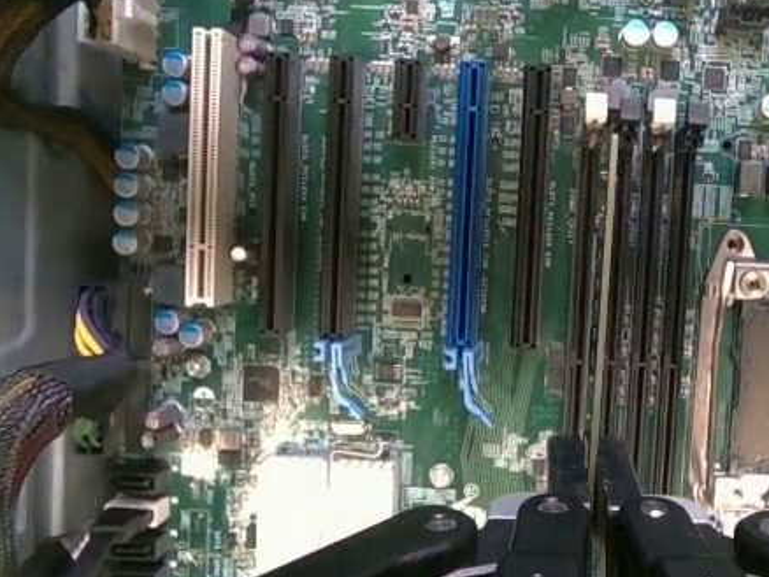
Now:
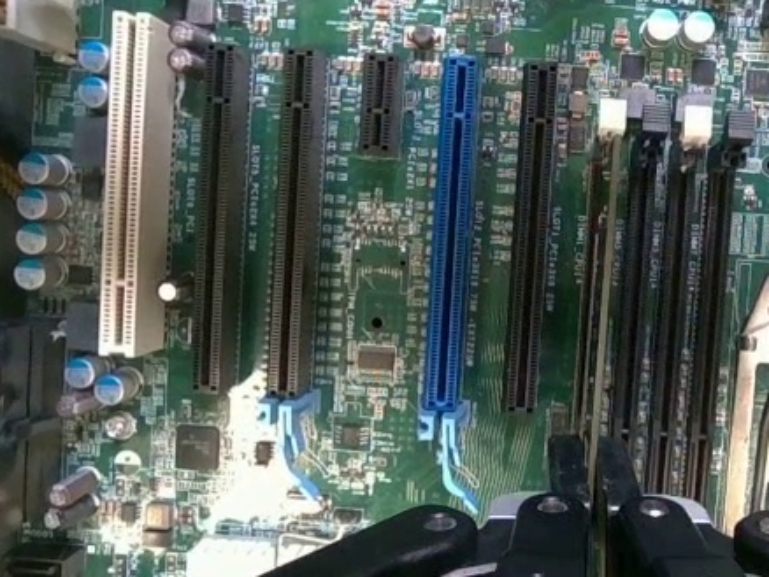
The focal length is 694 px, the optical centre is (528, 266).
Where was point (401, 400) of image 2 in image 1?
[427, 342]
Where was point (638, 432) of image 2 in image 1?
[621, 364]
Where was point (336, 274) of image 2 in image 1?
[372, 239]
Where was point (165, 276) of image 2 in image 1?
[234, 242]
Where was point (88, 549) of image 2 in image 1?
[173, 468]
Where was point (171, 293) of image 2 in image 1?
[241, 255]
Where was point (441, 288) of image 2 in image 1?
[460, 249]
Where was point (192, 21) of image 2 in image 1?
[253, 34]
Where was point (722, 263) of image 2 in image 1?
[687, 226]
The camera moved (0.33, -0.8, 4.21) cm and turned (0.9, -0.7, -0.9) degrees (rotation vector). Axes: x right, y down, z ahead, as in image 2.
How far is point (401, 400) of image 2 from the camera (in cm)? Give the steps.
In image 1: (427, 342)
Lens distortion: small
With the camera's turn undone = (427, 342) rotated by (-0.9, 0.7, 0.9) degrees = (434, 351)
Parallax in y = 351 - 400 = -49 px
Pixels from centre = 351 - 266 = 85 px
Depth = (focal length × move down - pixels from centre × move ahead) / parallax = (694 × (-0.8) - 85 × 4.21) / (-49) = (-555.2 - 357.85) / (-49) = -913.05 / (-49) = 18.6 cm
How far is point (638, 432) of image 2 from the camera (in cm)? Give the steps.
In image 1: (621, 364)
Lens distortion: small
With the camera's turn undone = (621, 364) rotated by (-0.9, 0.7, 0.9) degrees = (628, 377)
Parallax in y = 377 - 432 = -55 px
Pixels from centre = 377 - 266 = 111 px
Depth = (focal length × move down - pixels from centre × move ahead) / parallax = (694 × (-0.8) - 111 × 4.21) / (-55) = (-555.2 - 467.31) / (-55) = -1022.51 / (-55) = 18.6 cm
